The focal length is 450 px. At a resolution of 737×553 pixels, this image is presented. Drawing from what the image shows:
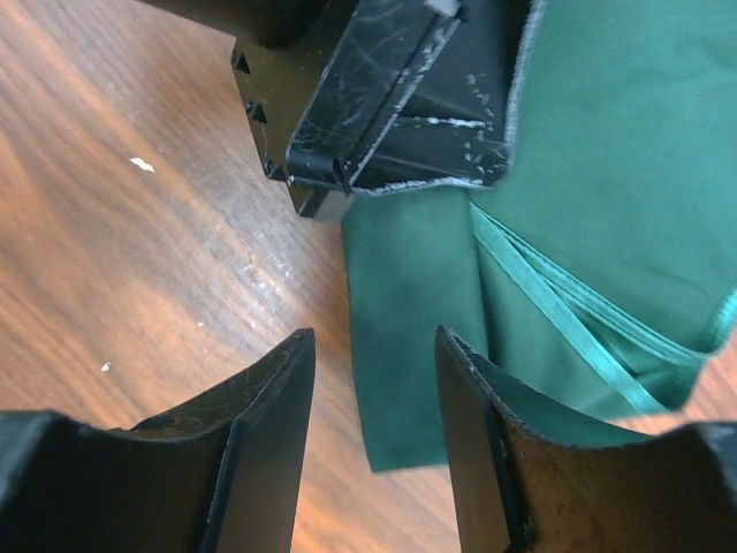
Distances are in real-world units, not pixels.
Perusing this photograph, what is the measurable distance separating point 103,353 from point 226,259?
6.9 centimetres

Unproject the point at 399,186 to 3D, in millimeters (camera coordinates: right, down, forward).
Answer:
(6, -28, 131)

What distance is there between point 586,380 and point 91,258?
0.203 metres

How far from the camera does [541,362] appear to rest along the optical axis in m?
0.178

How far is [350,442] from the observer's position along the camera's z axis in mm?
204

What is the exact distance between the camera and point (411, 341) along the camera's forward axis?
18.2 cm

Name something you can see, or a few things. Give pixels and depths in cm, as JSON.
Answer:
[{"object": "napkin", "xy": [410, 334], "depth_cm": 18.1}]

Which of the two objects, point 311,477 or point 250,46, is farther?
point 311,477

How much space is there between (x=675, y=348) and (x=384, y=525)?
0.149m

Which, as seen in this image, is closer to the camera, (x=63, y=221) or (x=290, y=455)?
(x=290, y=455)

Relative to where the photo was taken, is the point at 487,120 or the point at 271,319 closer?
the point at 487,120

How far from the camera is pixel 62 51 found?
0.164 meters

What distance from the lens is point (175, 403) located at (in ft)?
0.648

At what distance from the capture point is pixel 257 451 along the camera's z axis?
0.080m

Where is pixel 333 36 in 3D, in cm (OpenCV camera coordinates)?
(-0.7, -4.0, 7.2)

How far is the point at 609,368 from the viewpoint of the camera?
0.170 m

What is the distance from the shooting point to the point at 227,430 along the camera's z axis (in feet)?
0.226

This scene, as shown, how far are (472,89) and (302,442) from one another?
0.350 feet
